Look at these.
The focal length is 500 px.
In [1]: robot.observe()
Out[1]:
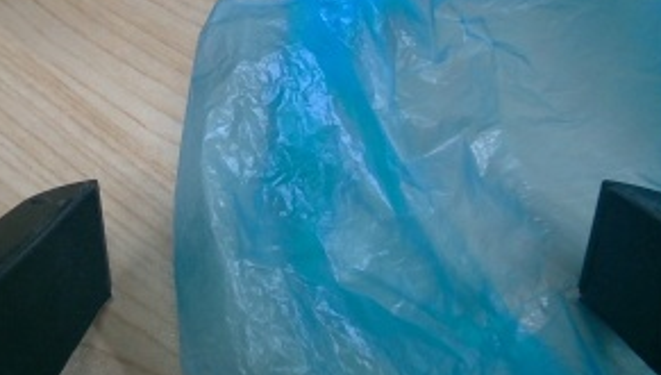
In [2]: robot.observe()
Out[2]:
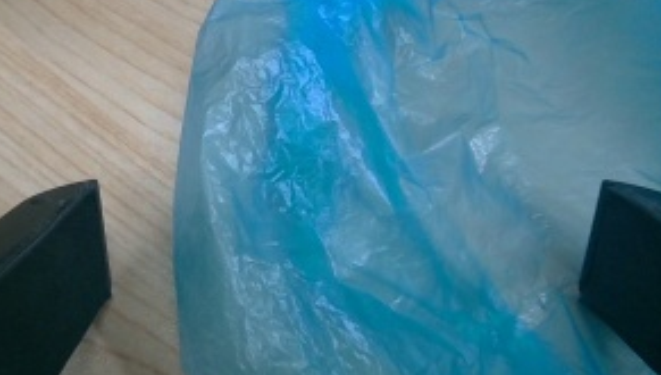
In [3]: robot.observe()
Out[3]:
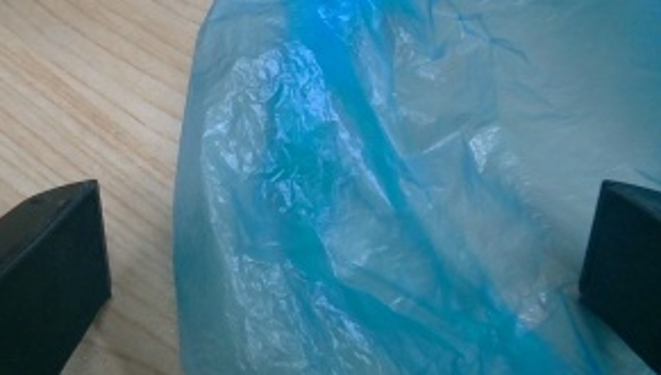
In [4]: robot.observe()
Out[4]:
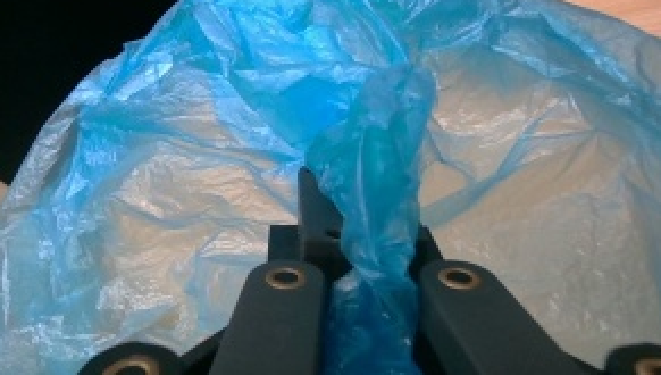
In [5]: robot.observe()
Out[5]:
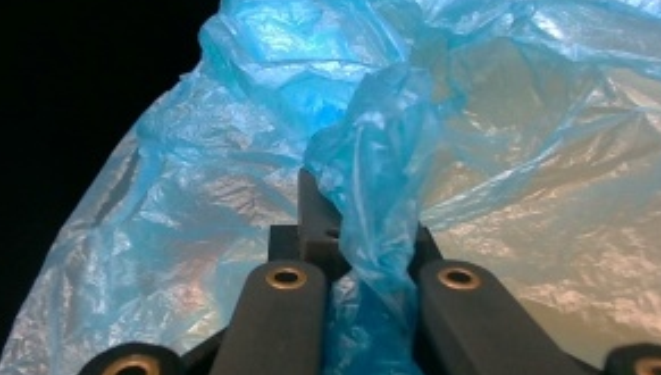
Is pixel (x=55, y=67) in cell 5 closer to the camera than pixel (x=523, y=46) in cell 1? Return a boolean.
false
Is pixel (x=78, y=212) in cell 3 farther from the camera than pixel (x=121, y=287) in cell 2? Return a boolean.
false
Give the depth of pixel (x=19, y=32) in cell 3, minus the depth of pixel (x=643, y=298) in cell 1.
0.047 m
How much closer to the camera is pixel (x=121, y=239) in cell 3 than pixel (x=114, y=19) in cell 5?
0.948 m
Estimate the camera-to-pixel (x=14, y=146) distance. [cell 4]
1.285 m
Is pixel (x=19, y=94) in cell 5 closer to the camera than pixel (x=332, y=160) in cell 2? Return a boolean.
false
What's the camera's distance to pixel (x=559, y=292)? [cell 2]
0.099 m
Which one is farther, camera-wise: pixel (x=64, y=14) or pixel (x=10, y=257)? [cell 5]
pixel (x=10, y=257)
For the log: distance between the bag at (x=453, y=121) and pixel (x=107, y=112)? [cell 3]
0.078 m
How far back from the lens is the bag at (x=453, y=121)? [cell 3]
0.098 m
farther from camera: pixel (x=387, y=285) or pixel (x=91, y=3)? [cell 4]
pixel (x=91, y=3)
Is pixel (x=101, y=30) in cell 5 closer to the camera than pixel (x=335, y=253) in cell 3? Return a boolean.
false
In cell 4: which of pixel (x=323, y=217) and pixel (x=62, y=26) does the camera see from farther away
pixel (x=62, y=26)
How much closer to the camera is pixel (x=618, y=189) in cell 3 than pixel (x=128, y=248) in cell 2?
0.021 m
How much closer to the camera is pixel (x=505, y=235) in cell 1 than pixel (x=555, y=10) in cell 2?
0.025 m
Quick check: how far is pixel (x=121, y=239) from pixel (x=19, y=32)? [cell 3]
0.066 m
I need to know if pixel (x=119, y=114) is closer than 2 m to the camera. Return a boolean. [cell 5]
true
